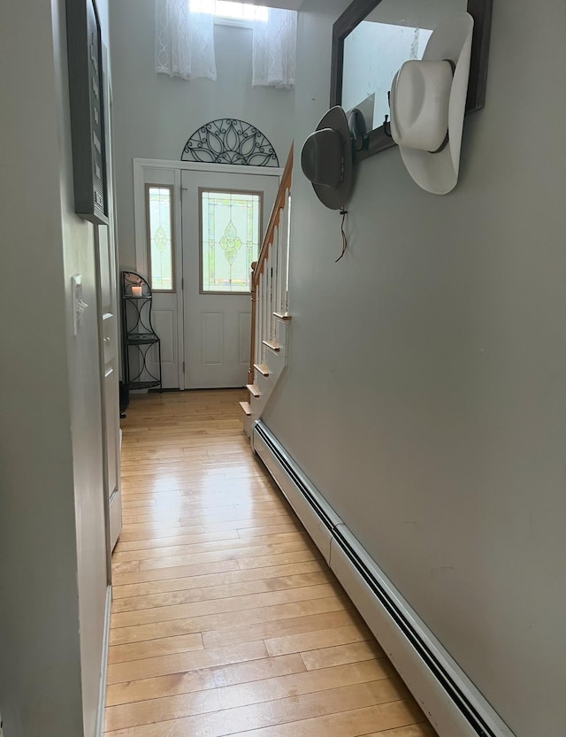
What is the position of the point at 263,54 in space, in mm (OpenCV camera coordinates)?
(-179, -2951, 4754)

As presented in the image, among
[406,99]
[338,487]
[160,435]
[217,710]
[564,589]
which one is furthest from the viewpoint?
[160,435]

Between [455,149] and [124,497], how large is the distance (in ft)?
7.93

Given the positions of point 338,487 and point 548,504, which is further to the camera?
point 338,487

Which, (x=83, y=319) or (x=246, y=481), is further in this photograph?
(x=246, y=481)

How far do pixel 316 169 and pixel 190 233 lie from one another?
10.3 feet

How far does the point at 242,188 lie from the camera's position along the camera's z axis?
4.94 m

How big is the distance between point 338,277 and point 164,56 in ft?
11.8

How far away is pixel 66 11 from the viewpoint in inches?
40.4

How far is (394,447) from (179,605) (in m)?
1.04

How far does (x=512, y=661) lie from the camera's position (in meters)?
1.12

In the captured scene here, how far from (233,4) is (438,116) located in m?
4.47

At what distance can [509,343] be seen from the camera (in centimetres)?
111

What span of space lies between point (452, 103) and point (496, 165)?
0.18 meters

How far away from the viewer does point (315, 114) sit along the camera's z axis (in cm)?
238

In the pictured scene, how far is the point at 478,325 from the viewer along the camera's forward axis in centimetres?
121

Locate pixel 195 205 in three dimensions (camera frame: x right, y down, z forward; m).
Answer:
(-0.84, -1.57, 4.88)

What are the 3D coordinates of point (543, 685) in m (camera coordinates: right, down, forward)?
(0.53, 0.65, 1.03)

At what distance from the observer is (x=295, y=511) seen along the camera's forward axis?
2.58 metres

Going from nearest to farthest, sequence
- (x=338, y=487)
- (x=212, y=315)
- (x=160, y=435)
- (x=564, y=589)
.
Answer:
(x=564, y=589) → (x=338, y=487) → (x=160, y=435) → (x=212, y=315)

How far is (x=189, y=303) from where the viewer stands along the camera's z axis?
5.06 meters

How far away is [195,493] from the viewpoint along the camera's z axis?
9.50 feet
